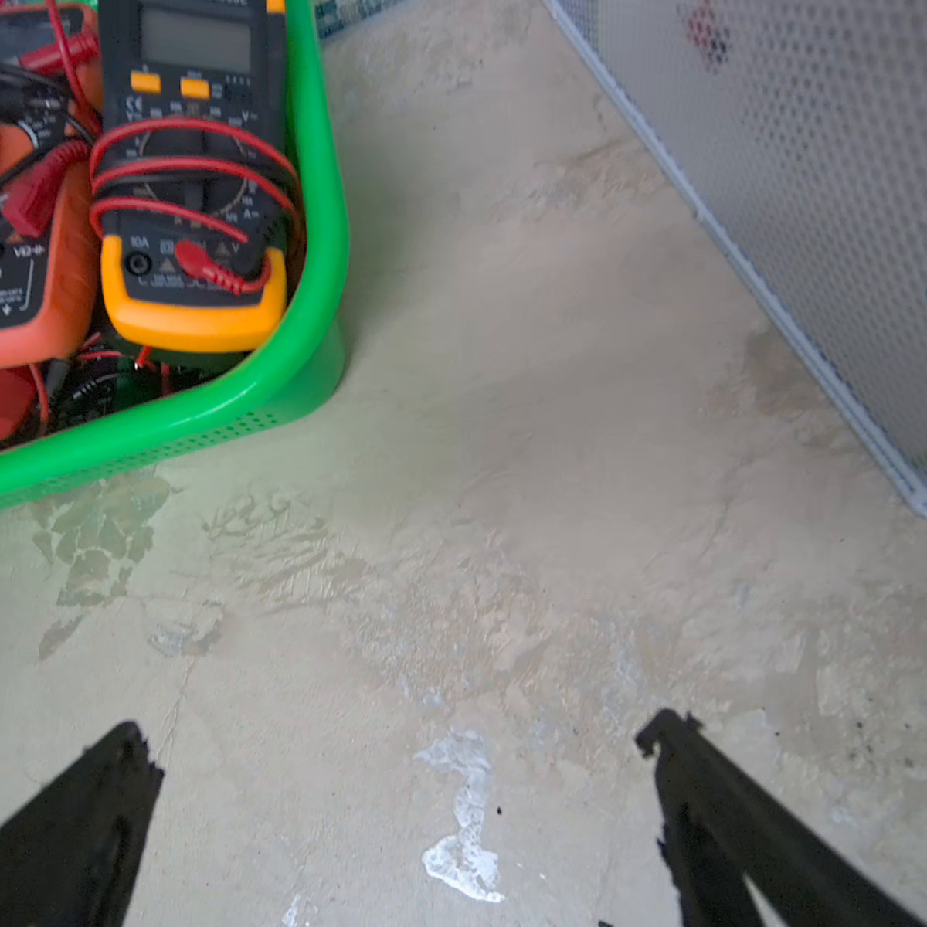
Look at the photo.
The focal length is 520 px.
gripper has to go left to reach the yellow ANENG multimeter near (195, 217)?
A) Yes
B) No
A
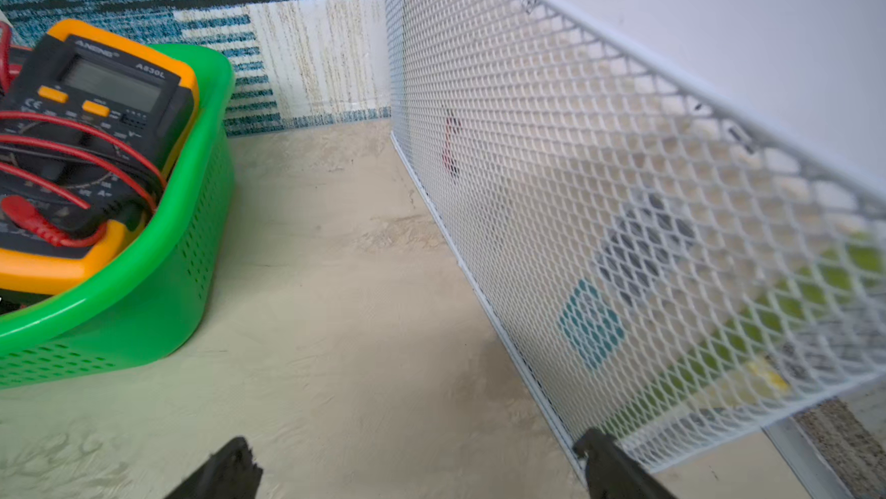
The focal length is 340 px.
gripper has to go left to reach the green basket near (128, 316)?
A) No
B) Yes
B
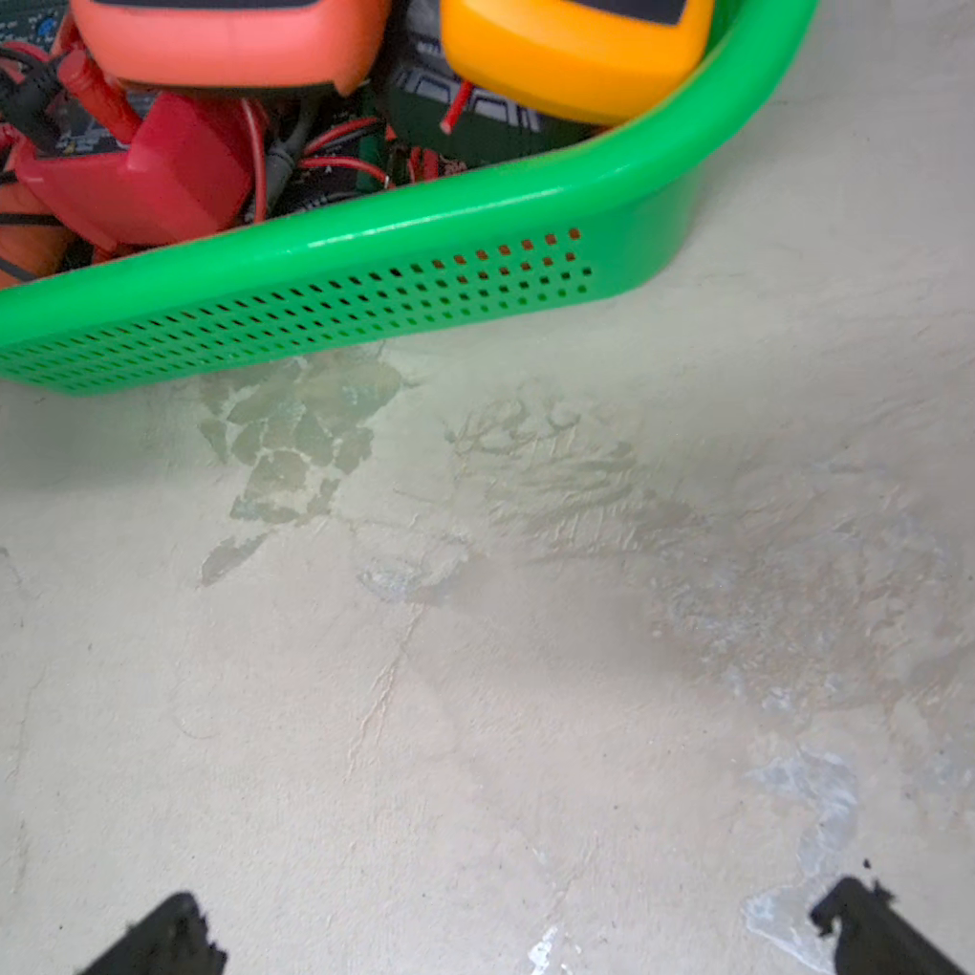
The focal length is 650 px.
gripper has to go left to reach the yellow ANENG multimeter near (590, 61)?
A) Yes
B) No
B
